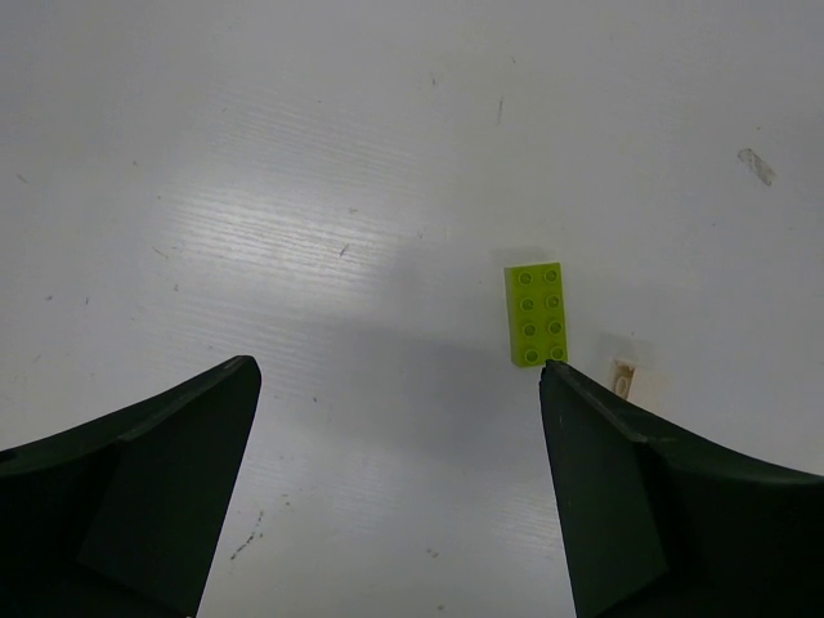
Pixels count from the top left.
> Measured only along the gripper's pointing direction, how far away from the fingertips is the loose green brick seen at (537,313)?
The forward distance from the fingertips along the gripper's pointing direction to the loose green brick seen at (537,313) is 11.9cm.
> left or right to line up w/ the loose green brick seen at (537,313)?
Measured against the claw, the loose green brick seen at (537,313) lies right.
